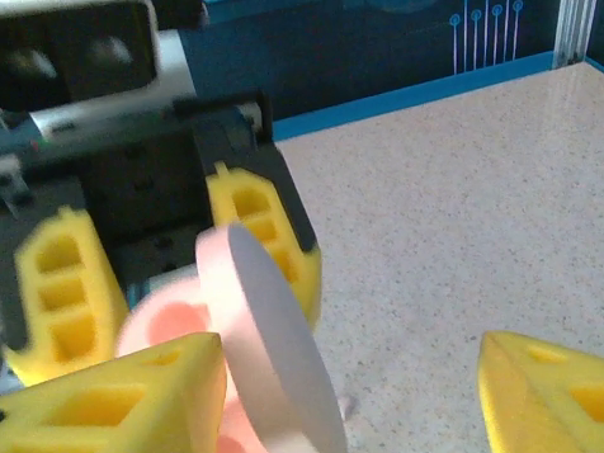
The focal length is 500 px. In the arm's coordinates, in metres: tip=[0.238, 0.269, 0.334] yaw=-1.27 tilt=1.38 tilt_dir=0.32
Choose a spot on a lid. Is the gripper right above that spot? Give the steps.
Lid: pixel (274, 357)
Where the gripper would land: below the picture
Gap right in the picture ≈ -0.015 m
Gap up in the picture ≈ 0.002 m
Picture right, in the arm's axes = (cos(yaw), sin(yaw)) = (cos(-1.27), sin(-1.27)) = (0.296, -0.955)
Picture up, in the arm's axes = (-sin(yaw), cos(yaw)) = (0.955, 0.296)
Move = gap right · picture right + gap up · picture up = -0.015 · (0.296, -0.955) + 0.002 · (0.955, 0.296) = (-0.003, 0.015) m
New position = tip + move = (0.238, 0.269) + (-0.003, 0.015) = (0.235, 0.284) m
Length of the move = √((-0.003)² + 0.015²) = 0.015 m
Lined up (within 0.02 m)? 0.015 < 0.02, so yes
